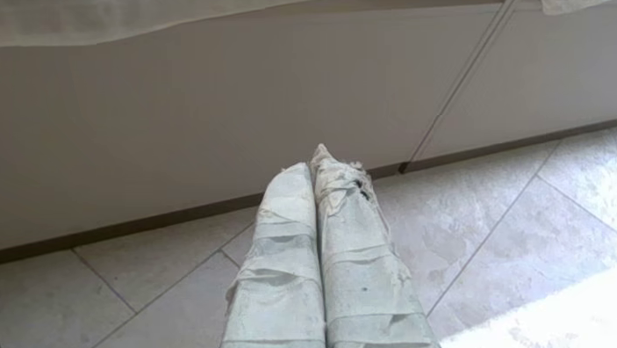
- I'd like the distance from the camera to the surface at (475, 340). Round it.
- 98cm
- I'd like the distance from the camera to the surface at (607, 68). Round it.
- 126cm
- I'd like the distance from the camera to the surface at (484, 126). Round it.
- 121cm
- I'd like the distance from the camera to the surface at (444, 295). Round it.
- 103cm
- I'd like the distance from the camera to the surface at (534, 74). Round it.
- 113cm
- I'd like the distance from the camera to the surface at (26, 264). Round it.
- 85cm
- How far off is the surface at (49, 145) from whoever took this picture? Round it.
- 71cm
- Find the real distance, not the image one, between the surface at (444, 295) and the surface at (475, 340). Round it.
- 9cm
